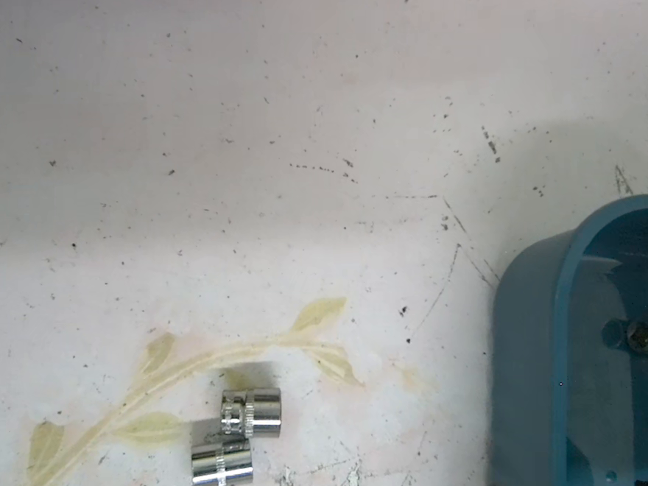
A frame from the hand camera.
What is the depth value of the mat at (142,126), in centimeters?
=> 23
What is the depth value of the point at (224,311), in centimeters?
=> 23
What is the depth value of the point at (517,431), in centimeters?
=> 22
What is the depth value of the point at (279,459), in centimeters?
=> 22
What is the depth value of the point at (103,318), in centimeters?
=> 21
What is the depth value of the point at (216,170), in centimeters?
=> 23
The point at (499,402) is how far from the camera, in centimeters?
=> 24
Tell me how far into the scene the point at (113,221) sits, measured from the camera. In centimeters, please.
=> 22
